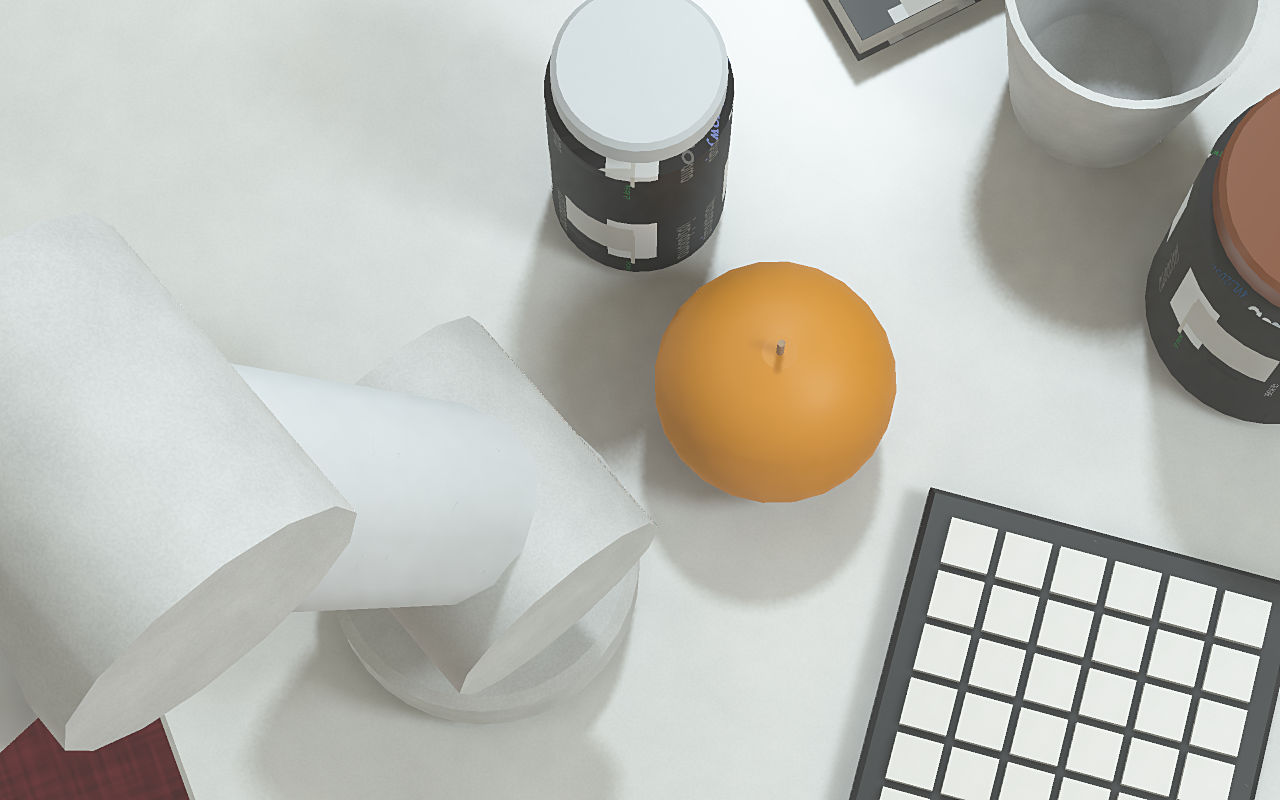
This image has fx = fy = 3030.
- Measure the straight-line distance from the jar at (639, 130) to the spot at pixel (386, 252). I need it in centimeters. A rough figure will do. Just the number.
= 15
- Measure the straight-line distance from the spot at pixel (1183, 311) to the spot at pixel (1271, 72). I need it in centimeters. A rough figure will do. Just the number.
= 13
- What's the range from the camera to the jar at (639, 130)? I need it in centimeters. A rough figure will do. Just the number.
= 95
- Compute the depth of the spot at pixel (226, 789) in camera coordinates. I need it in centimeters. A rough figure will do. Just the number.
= 102
